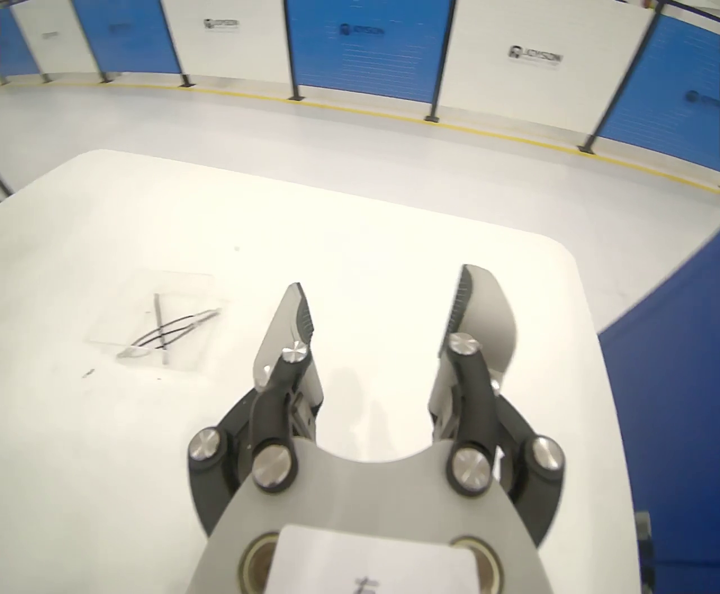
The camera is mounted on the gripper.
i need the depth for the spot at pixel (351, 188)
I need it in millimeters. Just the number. 1725
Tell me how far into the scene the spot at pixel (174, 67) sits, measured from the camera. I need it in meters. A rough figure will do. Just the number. 2.76
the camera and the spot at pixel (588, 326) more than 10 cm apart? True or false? true
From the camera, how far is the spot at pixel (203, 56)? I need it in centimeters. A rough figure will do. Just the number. 265
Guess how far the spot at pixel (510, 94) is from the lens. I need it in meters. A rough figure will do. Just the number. 2.24
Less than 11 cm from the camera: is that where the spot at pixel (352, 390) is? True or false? false
